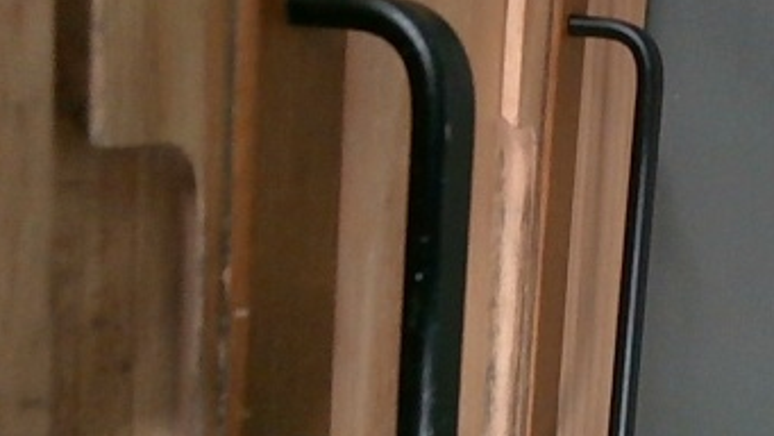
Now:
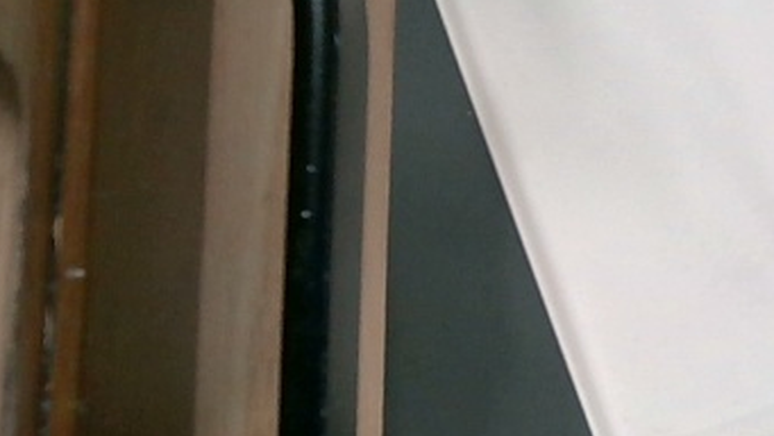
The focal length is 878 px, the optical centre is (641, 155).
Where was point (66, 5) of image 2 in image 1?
moved
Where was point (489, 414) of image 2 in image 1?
out of view
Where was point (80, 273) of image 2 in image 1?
moved
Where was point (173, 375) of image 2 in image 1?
moved
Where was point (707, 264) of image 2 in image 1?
out of view
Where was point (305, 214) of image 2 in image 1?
moved
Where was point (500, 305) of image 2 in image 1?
out of view
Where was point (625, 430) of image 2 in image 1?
out of view
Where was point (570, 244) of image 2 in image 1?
out of view
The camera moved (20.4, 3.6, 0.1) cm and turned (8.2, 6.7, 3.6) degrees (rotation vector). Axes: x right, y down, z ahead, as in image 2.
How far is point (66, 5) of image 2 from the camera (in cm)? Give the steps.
Match in image 1: it moved, so can't triangulate
Depth by eye ~ 12.3 cm
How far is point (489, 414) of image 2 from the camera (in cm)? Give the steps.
Match in image 1: out of view, so can't triangulate
Depth by eye ~ 39.0 cm
